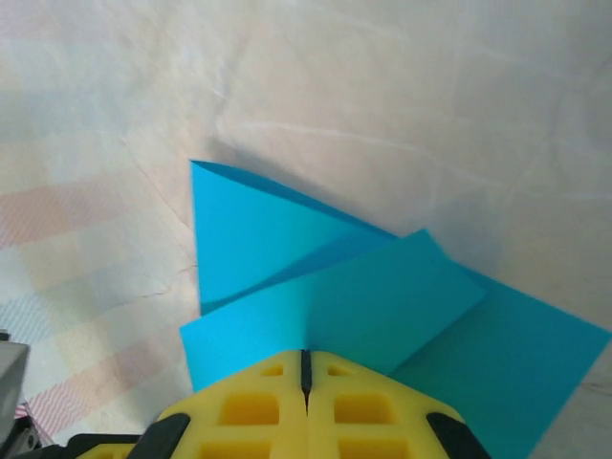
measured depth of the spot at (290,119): 8.6 cm
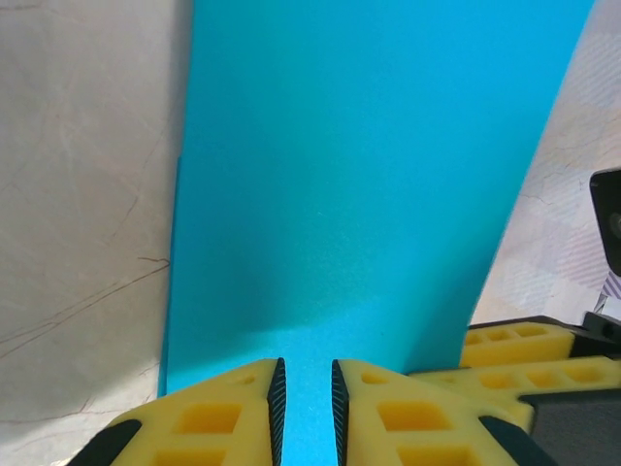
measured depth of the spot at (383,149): 10.1 cm
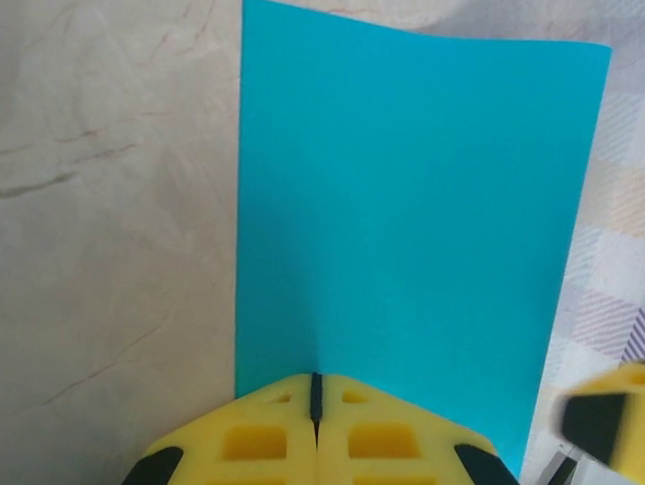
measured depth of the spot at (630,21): 16.8 cm
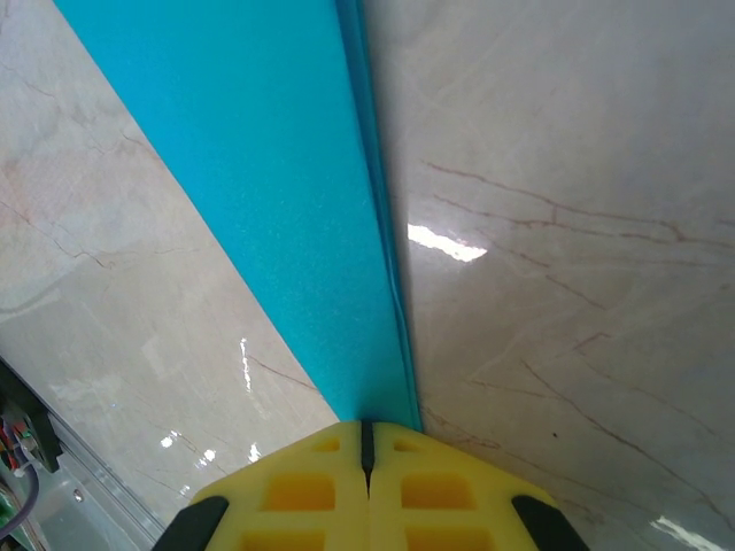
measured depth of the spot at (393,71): 6.0 cm
